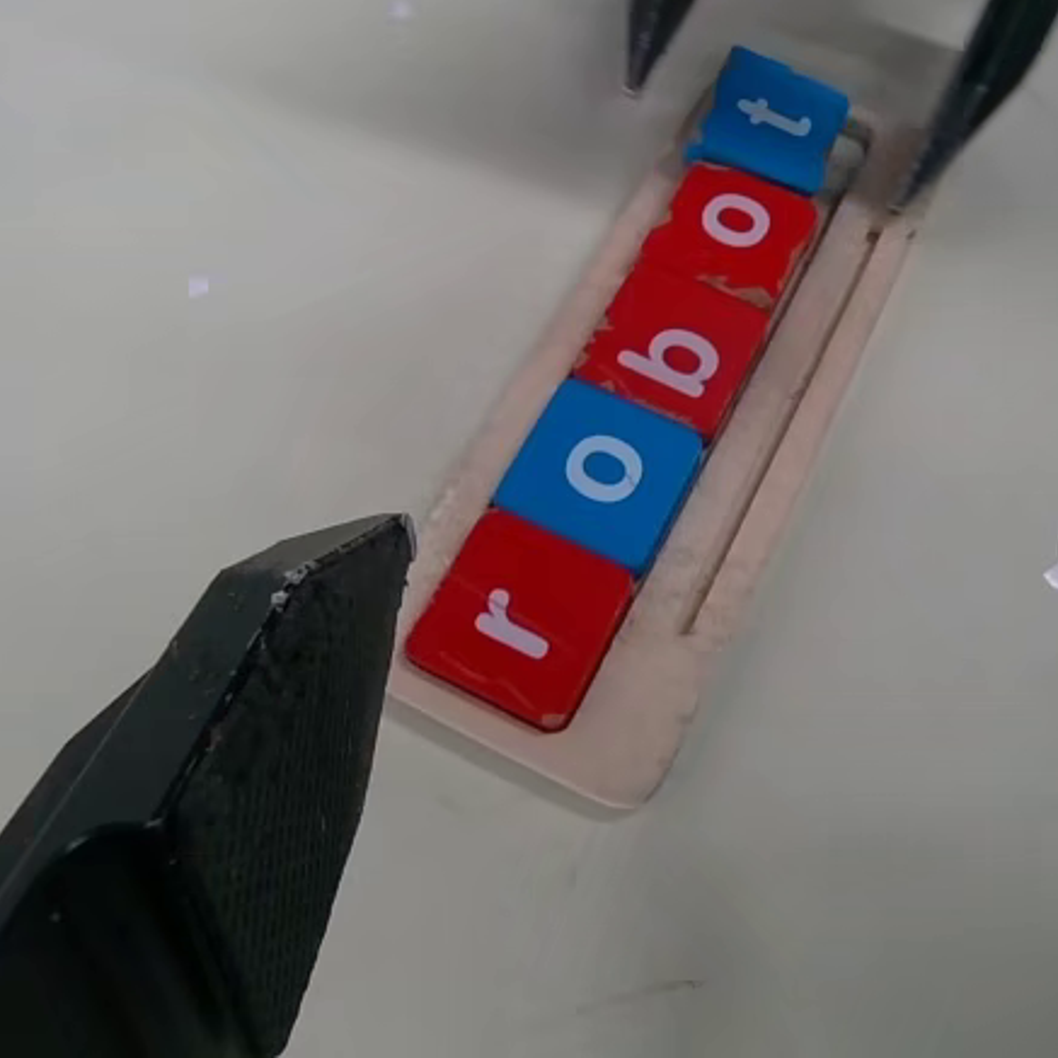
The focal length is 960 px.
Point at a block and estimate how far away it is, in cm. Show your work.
Location: (601, 470)
Endpoints: (529, 435), (677, 508)
Apparent span = √((677 - 529)² + (508 - 435)²) = 165 px
Real span ≈ 3.1 cm
Distance = focal length × real span / apparent span = 960 × 3.1 / 165 = 18.0 cm
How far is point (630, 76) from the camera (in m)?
0.220
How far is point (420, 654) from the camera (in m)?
0.164
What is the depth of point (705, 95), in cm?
22.7
